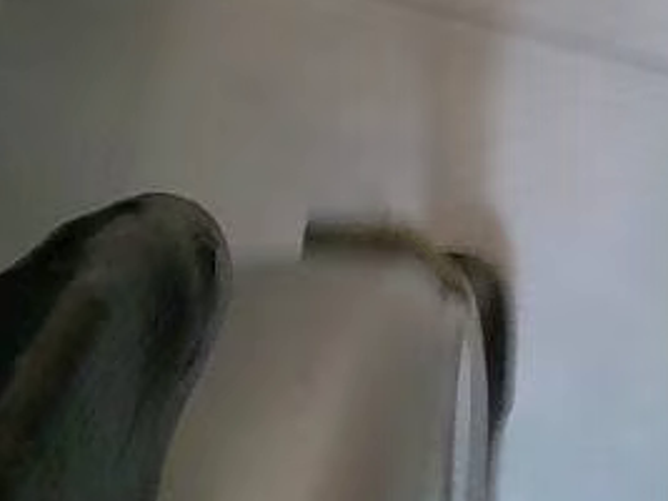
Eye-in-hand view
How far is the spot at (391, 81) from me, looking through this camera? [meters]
0.653 m
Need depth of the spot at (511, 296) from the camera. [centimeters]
65.0 cm
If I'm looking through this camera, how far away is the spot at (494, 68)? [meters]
0.646 m
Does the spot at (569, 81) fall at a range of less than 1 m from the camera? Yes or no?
yes
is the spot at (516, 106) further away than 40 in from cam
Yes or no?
no
